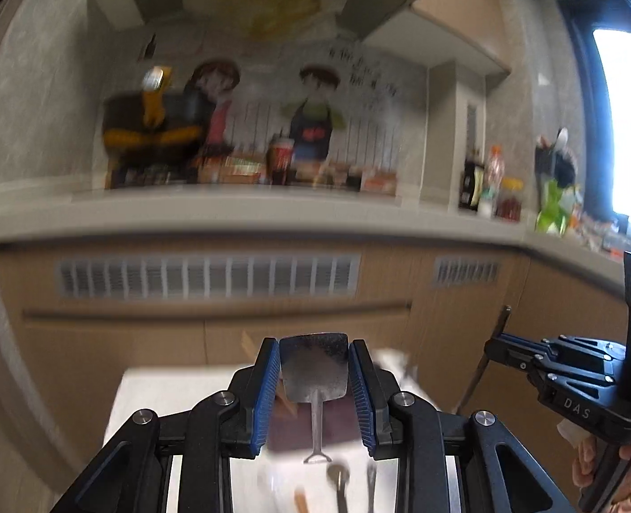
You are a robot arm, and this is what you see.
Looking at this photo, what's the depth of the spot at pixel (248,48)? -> Looks like 79.6 cm.
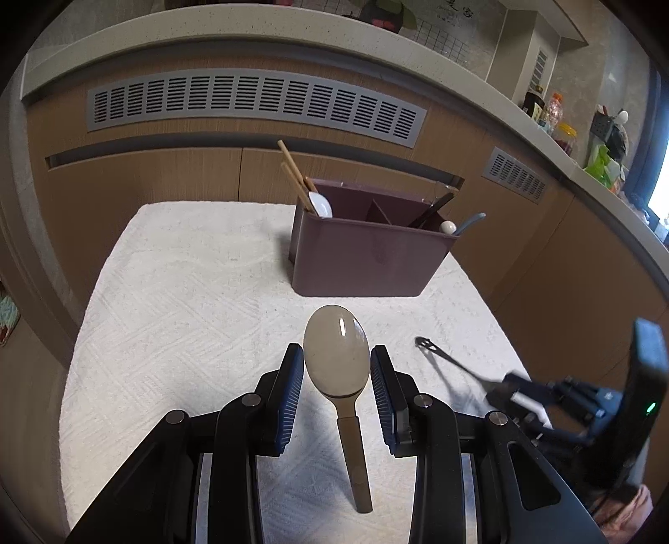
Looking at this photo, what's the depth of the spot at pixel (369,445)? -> Looks like 18.5 cm.
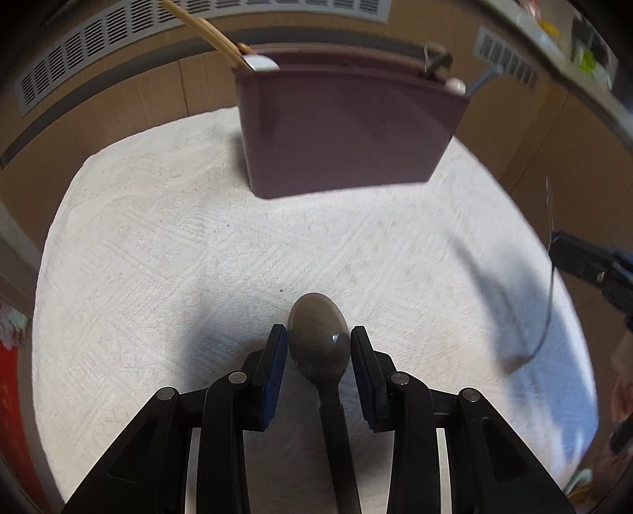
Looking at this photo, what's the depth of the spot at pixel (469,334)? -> Looks like 14.0 cm.
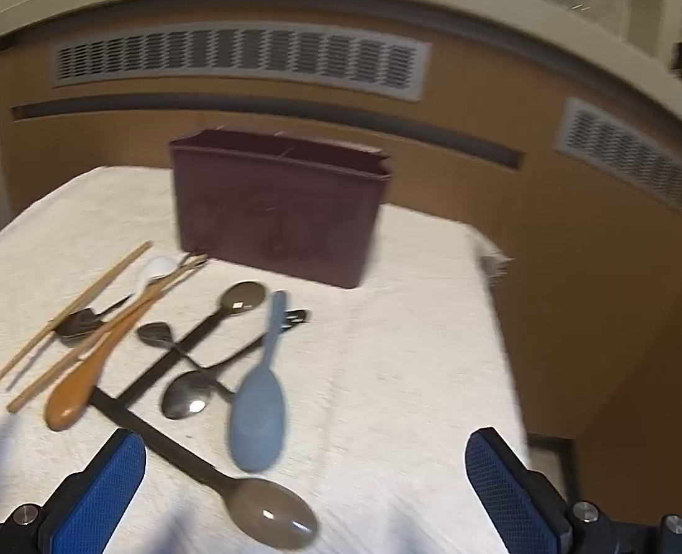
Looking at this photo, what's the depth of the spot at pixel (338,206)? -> Looks like 29.2 cm.
